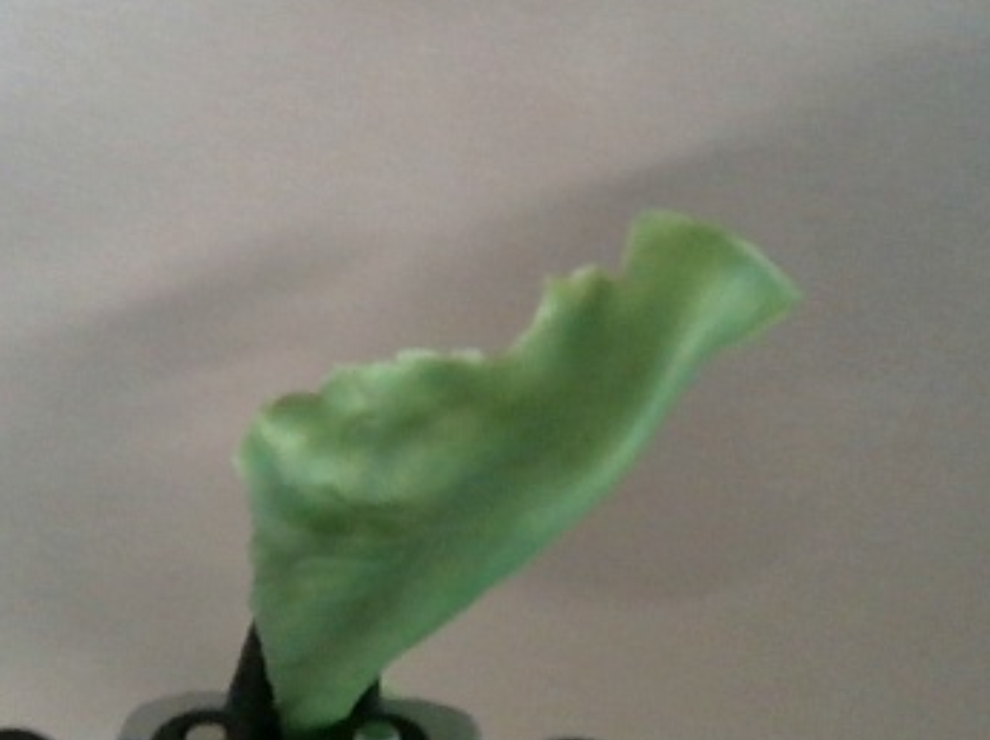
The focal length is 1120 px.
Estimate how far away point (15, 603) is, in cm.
25.5
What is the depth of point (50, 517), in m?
0.249
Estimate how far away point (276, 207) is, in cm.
23.1
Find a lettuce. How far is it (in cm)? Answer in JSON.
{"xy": [408, 483], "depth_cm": 12.9}
